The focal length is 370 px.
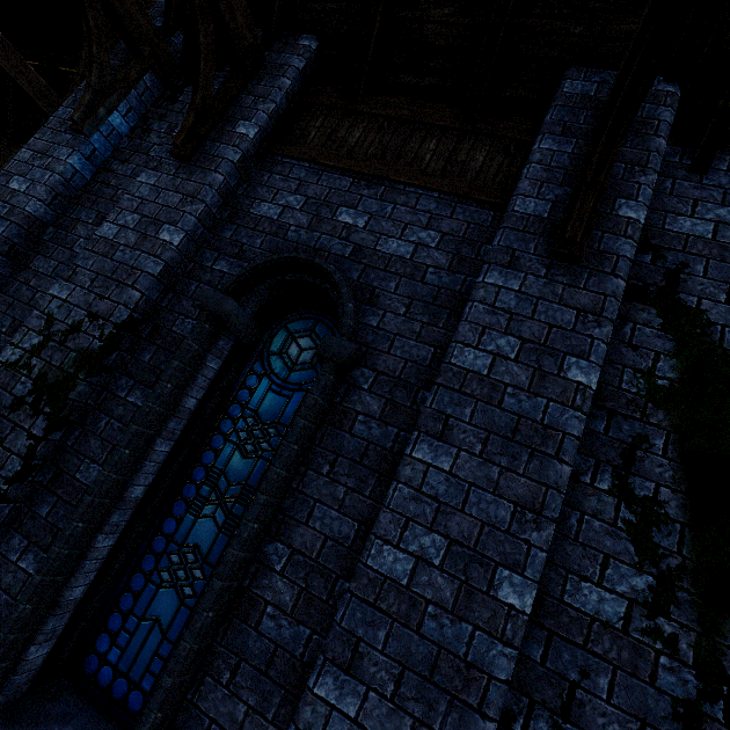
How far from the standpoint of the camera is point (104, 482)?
2.90m

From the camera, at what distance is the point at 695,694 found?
214 centimetres

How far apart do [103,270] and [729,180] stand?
19.1 feet

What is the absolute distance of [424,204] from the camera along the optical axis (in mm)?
3668

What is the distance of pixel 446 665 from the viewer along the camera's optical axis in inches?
84.1

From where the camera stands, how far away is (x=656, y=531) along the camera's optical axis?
2.44 metres

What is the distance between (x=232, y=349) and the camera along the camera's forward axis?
3.70 m

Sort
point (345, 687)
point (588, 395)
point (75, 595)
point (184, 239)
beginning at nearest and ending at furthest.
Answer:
point (345, 687), point (588, 395), point (75, 595), point (184, 239)

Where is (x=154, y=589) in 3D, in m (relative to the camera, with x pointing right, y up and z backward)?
(-1.82, -1.94, -3.23)

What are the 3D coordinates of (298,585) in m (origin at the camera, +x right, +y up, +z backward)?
(-0.48, -1.58, -2.66)

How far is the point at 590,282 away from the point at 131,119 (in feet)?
18.9

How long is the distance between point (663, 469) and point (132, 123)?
22.3 feet

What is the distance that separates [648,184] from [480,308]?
5.83 ft

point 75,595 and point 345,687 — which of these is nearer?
point 345,687

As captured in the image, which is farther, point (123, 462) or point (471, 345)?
point (123, 462)

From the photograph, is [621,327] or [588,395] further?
[621,327]

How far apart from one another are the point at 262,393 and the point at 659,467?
3309 mm

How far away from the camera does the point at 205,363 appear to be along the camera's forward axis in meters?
3.36

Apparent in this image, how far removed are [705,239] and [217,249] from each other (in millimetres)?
4469

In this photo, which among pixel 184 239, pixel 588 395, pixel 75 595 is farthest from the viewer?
pixel 184 239

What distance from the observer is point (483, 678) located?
2.09 metres

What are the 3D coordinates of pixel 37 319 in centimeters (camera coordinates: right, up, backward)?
(-312, 44, -355)

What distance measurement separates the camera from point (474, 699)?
6.77ft
